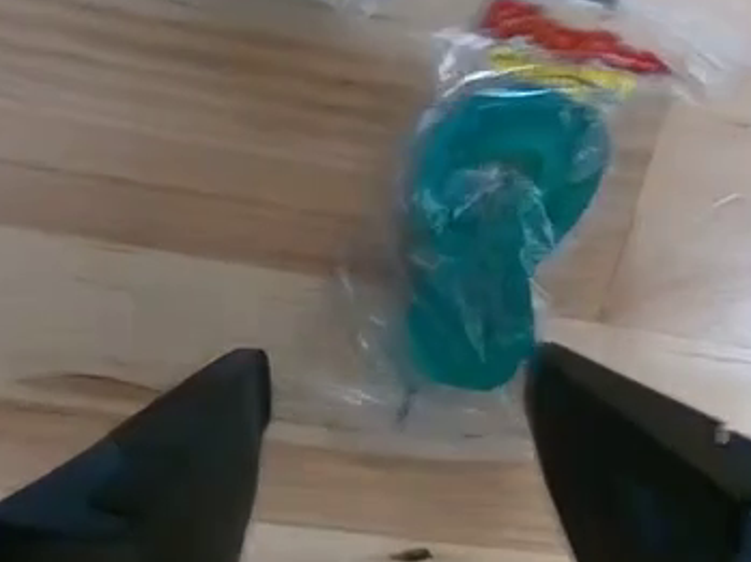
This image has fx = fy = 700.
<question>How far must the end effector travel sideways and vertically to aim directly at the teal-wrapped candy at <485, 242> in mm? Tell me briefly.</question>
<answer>10 millimeters right and 22 millimeters up, roughly.</answer>
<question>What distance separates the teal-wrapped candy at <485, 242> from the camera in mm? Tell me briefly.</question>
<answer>Roughly 99 millimeters from the viewpoint.</answer>
